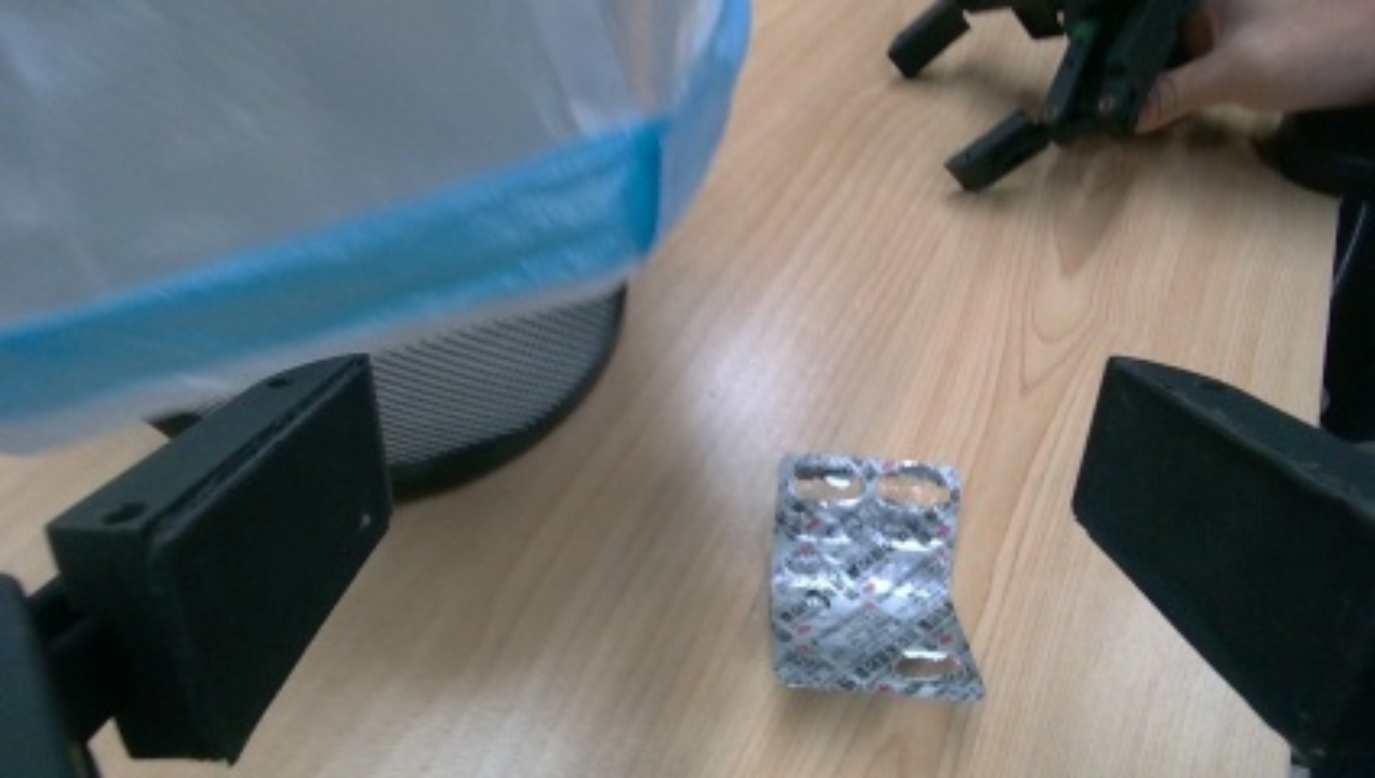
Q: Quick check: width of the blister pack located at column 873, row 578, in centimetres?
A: 5.8 centimetres
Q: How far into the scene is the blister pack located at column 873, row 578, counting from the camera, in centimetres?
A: 22.6 centimetres
